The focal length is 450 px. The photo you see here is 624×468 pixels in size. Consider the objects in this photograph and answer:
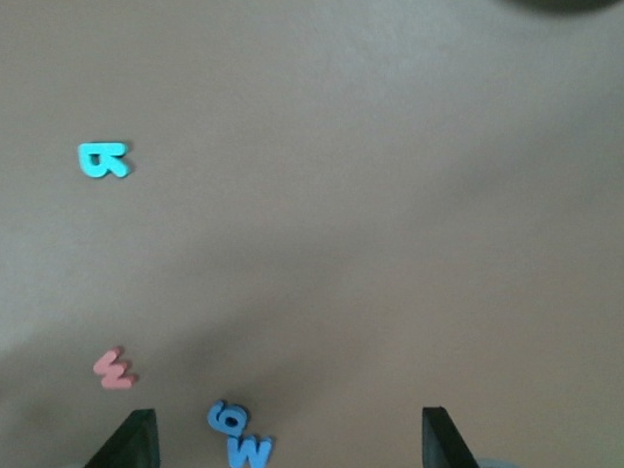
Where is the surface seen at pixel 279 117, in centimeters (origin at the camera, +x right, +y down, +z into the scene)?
(-2.4, -8.9, 34.7)

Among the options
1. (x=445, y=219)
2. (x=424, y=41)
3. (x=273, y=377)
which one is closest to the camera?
(x=424, y=41)

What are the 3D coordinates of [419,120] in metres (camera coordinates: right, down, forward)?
(0.083, -0.087, 0.347)

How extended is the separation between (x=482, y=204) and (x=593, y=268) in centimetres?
11.1

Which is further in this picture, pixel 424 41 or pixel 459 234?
pixel 459 234

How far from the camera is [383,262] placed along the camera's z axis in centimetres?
36.6

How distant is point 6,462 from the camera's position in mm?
400

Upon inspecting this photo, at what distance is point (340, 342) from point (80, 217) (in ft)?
0.768

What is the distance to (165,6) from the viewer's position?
1.096ft

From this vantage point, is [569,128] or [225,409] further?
[225,409]

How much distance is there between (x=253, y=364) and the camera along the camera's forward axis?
1.255ft

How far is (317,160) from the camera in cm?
35.2

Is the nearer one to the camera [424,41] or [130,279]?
[424,41]

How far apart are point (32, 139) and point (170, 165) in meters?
0.108

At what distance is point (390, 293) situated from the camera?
371mm

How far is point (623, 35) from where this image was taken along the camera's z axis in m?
0.335

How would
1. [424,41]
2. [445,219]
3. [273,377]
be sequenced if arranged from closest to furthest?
[424,41], [445,219], [273,377]

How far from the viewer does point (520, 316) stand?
14.74 inches

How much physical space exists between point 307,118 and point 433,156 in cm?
10.2

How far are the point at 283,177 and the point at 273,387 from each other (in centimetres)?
18.0

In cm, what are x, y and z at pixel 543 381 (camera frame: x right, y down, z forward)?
(20.3, 12.9, 38.5)

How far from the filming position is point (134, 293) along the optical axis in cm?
37.2

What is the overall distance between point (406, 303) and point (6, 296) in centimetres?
33.3
